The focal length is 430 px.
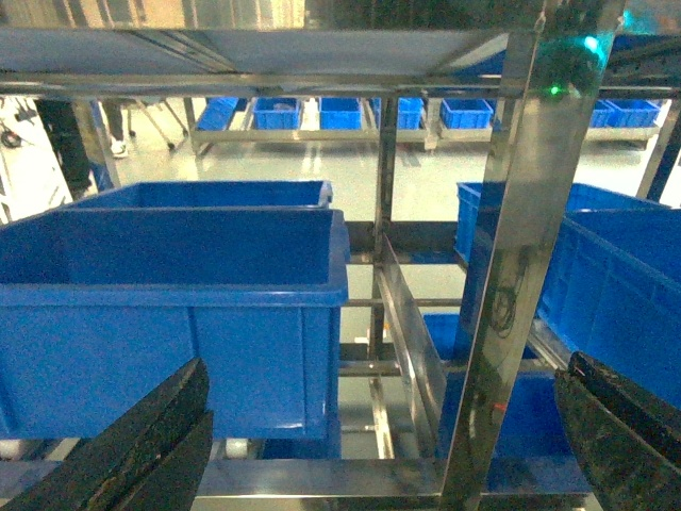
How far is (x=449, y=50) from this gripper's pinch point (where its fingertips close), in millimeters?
281

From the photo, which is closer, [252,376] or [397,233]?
[252,376]

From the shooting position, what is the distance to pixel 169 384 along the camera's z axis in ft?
0.285

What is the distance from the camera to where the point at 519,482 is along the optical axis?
399 millimetres

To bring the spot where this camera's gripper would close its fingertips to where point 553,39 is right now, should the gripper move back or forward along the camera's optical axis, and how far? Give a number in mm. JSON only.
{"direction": "forward", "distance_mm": 98}

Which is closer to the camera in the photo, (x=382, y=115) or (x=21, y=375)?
(x=21, y=375)

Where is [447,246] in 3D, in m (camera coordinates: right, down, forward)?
(0.247, -0.051, 1.117)

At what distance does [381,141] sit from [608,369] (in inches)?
36.69

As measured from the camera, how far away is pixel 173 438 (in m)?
0.082

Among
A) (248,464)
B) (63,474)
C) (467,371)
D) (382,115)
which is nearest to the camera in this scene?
(63,474)

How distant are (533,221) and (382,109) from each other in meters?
0.770

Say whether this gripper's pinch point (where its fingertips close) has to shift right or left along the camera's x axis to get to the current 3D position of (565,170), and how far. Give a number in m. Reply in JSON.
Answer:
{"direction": "right", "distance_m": 0.108}

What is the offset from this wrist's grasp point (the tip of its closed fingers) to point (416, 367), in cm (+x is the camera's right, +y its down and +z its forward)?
(8.2, 12.0, 50.3)

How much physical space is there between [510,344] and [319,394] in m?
0.202

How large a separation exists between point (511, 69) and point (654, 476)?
21.1 cm

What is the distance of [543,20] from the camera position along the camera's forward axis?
0.634 feet

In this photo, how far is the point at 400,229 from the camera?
1.104 metres

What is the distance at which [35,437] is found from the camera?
1.467 feet

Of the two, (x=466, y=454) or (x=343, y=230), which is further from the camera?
(x=343, y=230)

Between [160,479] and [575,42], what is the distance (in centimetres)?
23.2

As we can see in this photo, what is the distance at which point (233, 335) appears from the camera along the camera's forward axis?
15.48 inches

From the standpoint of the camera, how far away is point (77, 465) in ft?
0.221

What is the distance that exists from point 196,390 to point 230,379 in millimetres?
345

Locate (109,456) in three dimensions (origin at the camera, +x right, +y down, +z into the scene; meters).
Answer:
(-0.039, 0.030, 0.068)

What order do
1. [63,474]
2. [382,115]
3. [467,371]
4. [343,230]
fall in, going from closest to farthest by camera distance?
[63,474]
[467,371]
[343,230]
[382,115]

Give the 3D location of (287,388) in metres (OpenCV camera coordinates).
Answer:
(-0.062, 0.119, 0.419)

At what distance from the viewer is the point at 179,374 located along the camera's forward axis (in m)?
0.090
